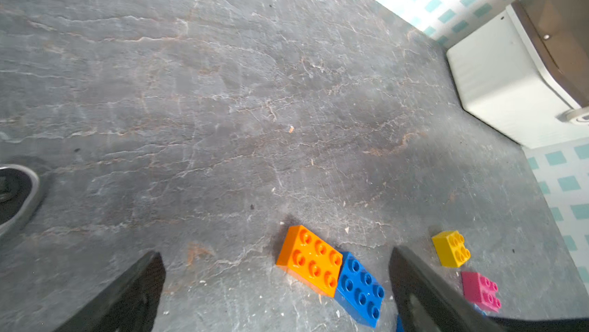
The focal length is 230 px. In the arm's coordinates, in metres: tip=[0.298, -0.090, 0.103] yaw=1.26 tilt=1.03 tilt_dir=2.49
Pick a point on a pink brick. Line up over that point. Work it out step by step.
Pink brick: pixel (480, 288)
Spot straight below the gripper: (210, 264)
Offset right in the image ≈ 0.323 m
Offset up in the image ≈ -0.027 m
Image right, in the arm's axes = (cos(yaw), sin(yaw)) = (cos(1.26), sin(1.26)) = (0.306, 0.952)
Image up, in the arm's axes = (-sin(yaw), cos(yaw)) = (-0.952, 0.306)
Move = offset right × image right + offset up × image up = 0.323 × (0.306, 0.952) + (-0.027) × (-0.952, 0.306) = (0.125, 0.299) m
Goal = tip + move = (0.298, -0.090) + (0.125, 0.299) = (0.423, 0.209) m
Distance to move = √(0.125² + 0.299²) = 0.324 m
Lined up to begin with (within 0.02 m)? 0.324 ≥ 0.02, so no
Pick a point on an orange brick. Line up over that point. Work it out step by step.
Orange brick: pixel (310, 260)
Spot straight below the gripper: (210, 264)
Offset right in the image ≈ 0.075 m
Offset up in the image ≈ 0.002 m
Image right, in the arm's axes = (cos(yaw), sin(yaw)) = (cos(1.26), sin(1.26)) = (0.306, 0.952)
Image up, in the arm's axes = (-sin(yaw), cos(yaw)) = (-0.952, 0.306)
Move = offset right × image right + offset up × image up = 0.075 × (0.306, 0.952) + 0.002 × (-0.952, 0.306) = (0.021, 0.072) m
Goal = tip + move = (0.298, -0.090) + (0.021, 0.072) = (0.319, -0.018) m
Distance to move = √(0.021² + 0.072²) = 0.075 m
Lined up to begin with (within 0.02 m)? 0.075 ≥ 0.02, so no
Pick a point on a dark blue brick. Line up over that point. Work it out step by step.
Dark blue brick: pixel (359, 292)
Spot straight below the gripper: (210, 264)
Offset right in the image ≈ 0.121 m
Offset up in the image ≈ -0.020 m
Image right, in the arm's axes = (cos(yaw), sin(yaw)) = (cos(1.26), sin(1.26)) = (0.306, 0.952)
Image up, in the arm's axes = (-sin(yaw), cos(yaw)) = (-0.952, 0.306)
Move = offset right × image right + offset up × image up = 0.121 × (0.306, 0.952) + (-0.020) × (-0.952, 0.306) = (0.056, 0.109) m
Goal = tip + move = (0.298, -0.090) + (0.056, 0.109) = (0.354, 0.019) m
Distance to move = √(0.056² + 0.109²) = 0.123 m
Lined up to begin with (within 0.02 m)? 0.123 ≥ 0.02, so no
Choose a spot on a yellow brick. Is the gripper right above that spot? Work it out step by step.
Yellow brick: pixel (454, 255)
Spot straight below the gripper: (210, 264)
Offset right in the image ≈ 0.288 m
Offset up in the image ≈ 0.007 m
Image right, in the arm's axes = (cos(yaw), sin(yaw)) = (cos(1.26), sin(1.26)) = (0.306, 0.952)
Image up, in the arm's axes = (-sin(yaw), cos(yaw)) = (-0.952, 0.306)
Move = offset right × image right + offset up × image up = 0.288 × (0.306, 0.952) + 0.007 × (-0.952, 0.306) = (0.081, 0.276) m
Goal = tip + move = (0.298, -0.090) + (0.081, 0.276) = (0.379, 0.186) m
Distance to move = √(0.081² + 0.276²) = 0.288 m
Lined up (within 0.02 m)? 0.288 ≥ 0.02, so no
